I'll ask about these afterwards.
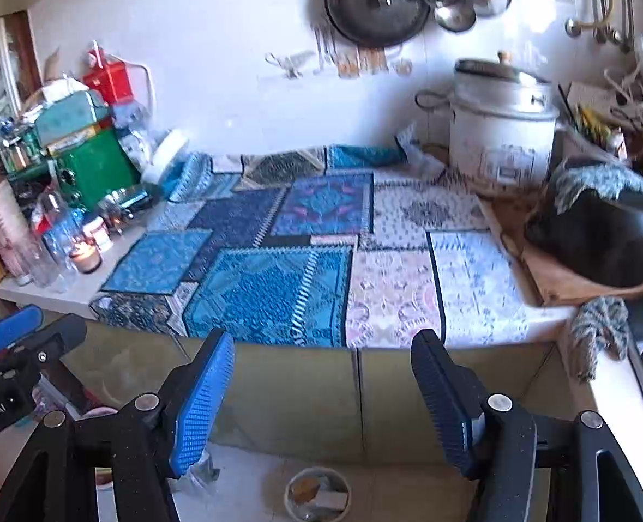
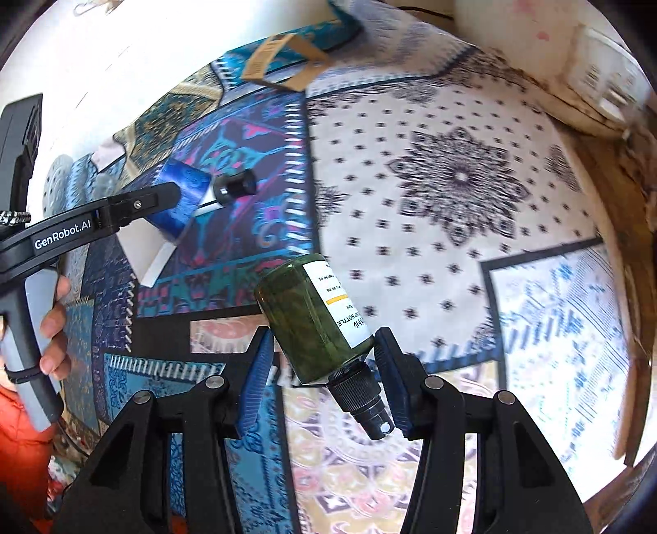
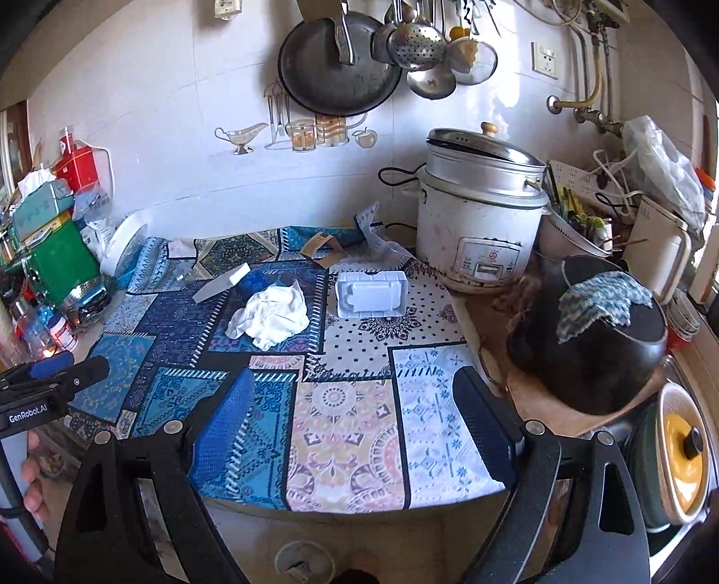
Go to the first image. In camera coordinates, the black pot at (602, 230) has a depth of 349 mm.
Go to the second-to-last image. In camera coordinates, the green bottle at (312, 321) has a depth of 105 mm.
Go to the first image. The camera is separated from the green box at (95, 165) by 693 mm.
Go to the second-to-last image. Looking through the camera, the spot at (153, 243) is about 194 mm away.
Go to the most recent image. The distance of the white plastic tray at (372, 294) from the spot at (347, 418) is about 192 mm.
